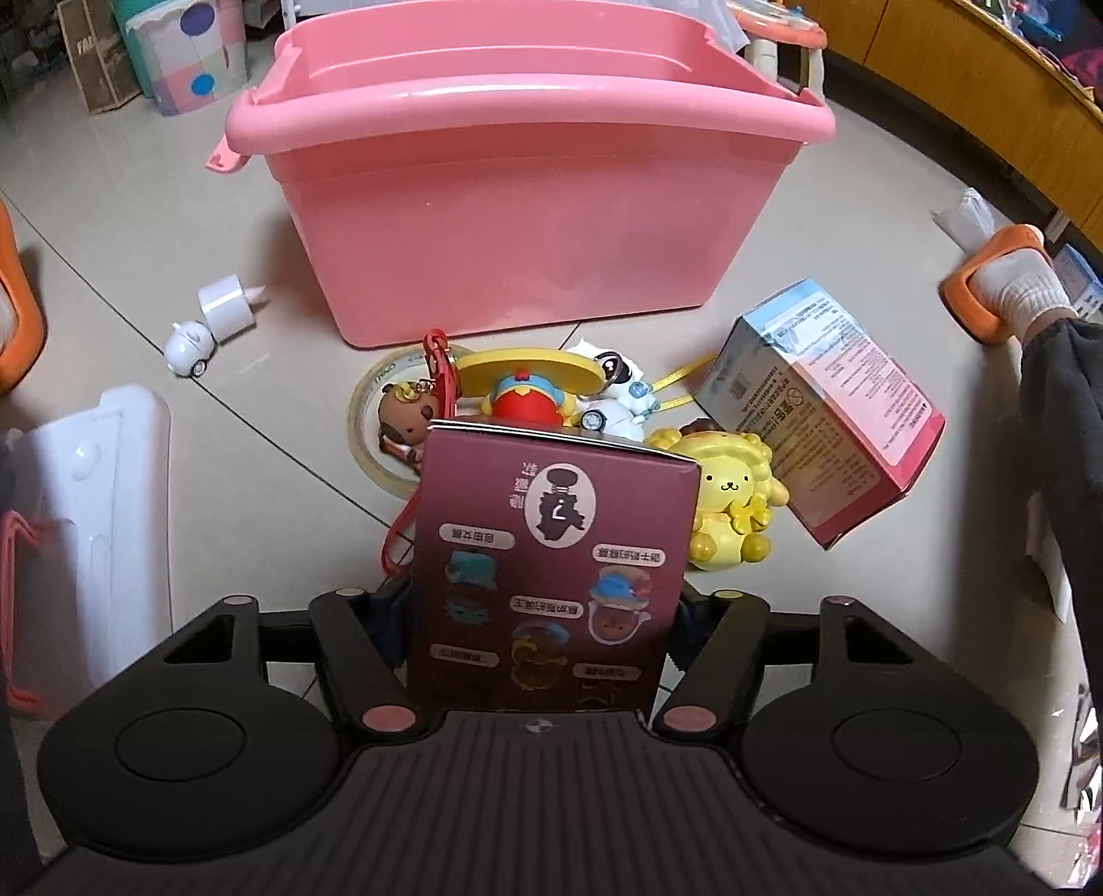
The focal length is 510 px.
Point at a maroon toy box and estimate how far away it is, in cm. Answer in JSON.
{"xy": [552, 566], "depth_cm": 10.9}
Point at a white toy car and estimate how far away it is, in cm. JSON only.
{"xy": [190, 349], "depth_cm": 24.8}
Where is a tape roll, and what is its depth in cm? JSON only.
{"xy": [358, 411], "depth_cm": 25.4}
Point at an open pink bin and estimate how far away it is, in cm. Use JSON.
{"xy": [524, 180], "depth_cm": 19.3}
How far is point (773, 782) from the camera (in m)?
0.04
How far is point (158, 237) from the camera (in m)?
0.33
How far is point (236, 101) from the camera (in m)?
0.14
